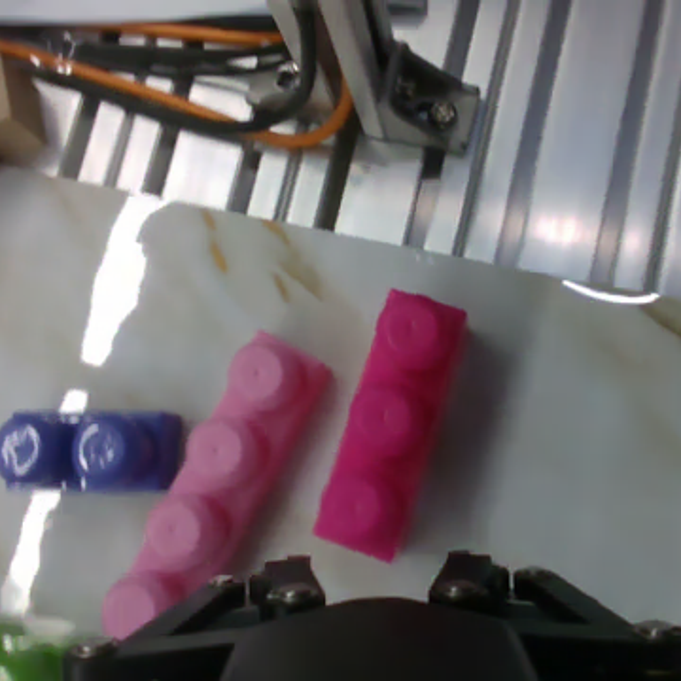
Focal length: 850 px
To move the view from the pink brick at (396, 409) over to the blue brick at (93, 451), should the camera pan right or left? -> left
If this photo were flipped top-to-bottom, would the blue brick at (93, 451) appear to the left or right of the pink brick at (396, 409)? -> left
